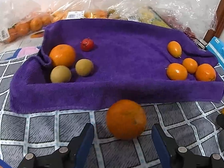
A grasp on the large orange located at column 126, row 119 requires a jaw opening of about 40 mm.
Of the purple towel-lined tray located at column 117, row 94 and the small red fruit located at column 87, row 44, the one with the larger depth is the small red fruit.
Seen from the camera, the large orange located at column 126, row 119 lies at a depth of 111 mm.
